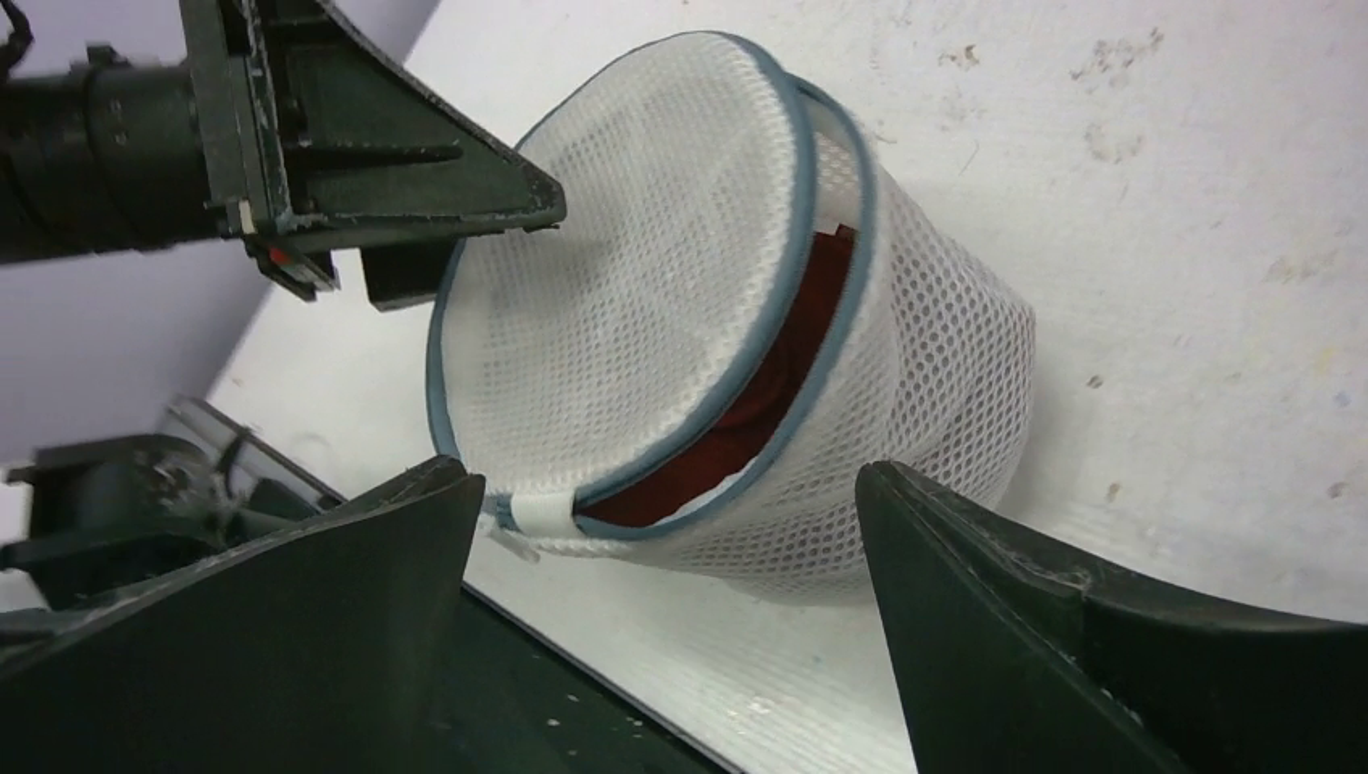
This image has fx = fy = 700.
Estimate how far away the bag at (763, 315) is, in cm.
19.7
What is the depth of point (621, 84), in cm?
24.1
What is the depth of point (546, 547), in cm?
19.8
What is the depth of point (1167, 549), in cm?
23.8
